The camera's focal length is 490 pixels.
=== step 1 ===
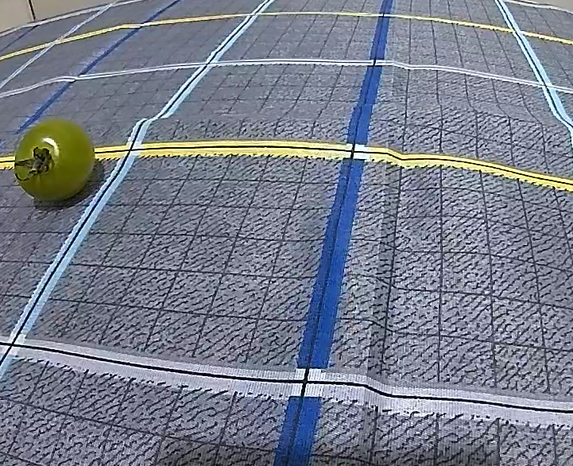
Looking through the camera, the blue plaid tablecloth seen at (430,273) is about 0.151 m away.
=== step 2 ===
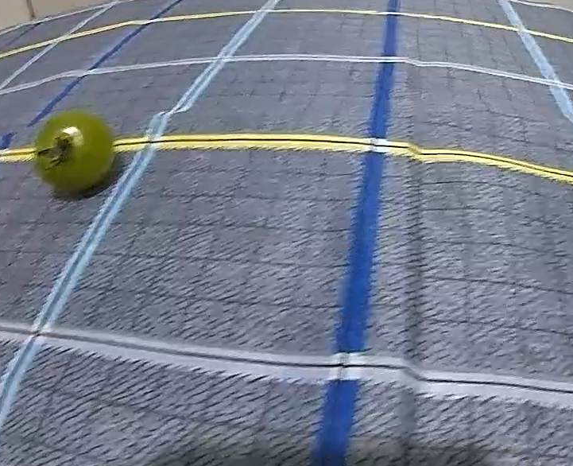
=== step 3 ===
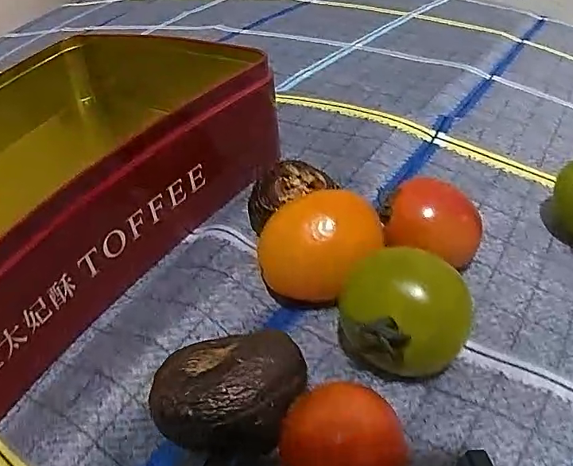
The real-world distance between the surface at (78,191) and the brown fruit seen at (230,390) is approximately 0.081 m.
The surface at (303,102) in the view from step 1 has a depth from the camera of 0.245 m.
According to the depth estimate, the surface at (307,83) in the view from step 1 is 0.263 m from the camera.
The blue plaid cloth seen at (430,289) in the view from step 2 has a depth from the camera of 0.146 m.
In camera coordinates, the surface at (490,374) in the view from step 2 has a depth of 0.121 m.
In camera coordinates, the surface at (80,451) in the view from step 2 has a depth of 0.117 m.
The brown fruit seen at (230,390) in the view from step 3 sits 0.106 m from the camera.
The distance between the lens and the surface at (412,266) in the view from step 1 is 0.154 m.
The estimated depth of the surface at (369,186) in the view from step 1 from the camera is 0.187 m.
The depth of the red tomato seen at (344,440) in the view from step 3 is 0.094 m.
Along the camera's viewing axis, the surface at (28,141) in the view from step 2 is 0.260 m out.
